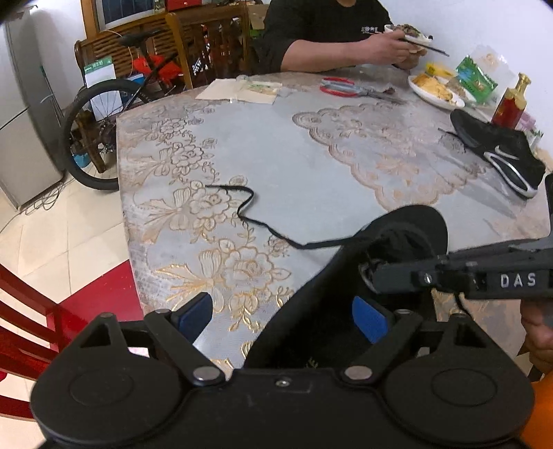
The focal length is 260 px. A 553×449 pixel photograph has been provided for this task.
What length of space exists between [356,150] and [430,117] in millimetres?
335

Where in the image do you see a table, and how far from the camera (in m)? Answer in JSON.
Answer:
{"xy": [311, 155], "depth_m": 0.384}

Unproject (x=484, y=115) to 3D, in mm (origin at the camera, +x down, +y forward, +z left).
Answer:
(-449, 663, -756)

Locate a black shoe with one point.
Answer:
(345,300)

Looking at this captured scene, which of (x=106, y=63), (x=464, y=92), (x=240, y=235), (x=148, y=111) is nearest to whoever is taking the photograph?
(x=240, y=235)

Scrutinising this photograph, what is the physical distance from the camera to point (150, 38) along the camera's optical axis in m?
1.294

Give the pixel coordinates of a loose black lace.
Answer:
(277, 234)

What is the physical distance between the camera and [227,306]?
0.242 metres

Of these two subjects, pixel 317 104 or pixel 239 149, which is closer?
pixel 239 149

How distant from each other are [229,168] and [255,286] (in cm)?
18.5

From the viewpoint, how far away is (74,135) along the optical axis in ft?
3.772

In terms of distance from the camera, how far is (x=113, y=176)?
133.9 centimetres

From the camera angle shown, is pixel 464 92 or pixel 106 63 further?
pixel 106 63

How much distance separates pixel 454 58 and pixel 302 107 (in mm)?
984

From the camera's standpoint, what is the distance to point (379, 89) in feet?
1.962

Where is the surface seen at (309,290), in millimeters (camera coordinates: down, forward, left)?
(35, 157, -17)

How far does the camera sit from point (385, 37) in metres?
0.441

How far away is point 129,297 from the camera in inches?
21.81

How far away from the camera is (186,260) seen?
26.7 cm

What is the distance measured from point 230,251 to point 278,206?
0.086 m
